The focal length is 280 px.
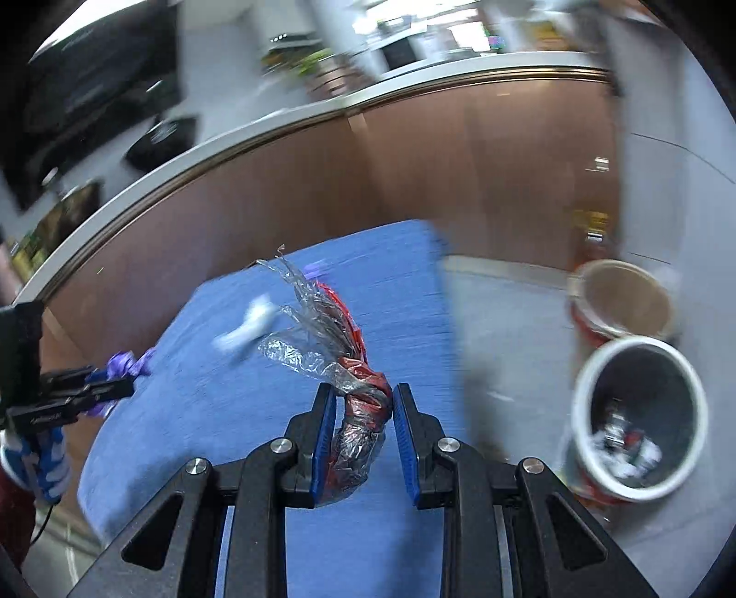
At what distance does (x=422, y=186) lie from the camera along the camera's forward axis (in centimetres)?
96.0

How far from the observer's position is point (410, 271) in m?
0.376

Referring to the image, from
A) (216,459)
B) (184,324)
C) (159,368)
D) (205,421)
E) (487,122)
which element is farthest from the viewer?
(487,122)

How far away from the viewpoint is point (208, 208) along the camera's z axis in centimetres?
63.5

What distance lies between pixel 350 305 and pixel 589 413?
367 mm

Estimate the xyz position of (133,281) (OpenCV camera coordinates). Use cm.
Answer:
(-57.0, -9.6, 52.9)

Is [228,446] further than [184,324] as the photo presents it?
No

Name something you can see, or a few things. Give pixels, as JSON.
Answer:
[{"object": "white-rimmed trash bin", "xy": [640, 414]}]

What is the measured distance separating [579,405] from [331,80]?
5.150ft

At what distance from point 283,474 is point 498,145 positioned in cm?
93.6

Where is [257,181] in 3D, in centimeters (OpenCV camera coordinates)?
(-30.7, -40.7, 71.6)

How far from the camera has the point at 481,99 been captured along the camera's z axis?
587 mm

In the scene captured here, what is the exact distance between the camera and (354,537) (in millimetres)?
155

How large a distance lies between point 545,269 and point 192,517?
1081 millimetres

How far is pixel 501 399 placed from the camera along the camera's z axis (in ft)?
2.196

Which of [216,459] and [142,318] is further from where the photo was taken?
[142,318]

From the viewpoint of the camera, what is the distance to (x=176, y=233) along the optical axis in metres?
0.589

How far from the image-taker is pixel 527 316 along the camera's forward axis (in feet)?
2.738
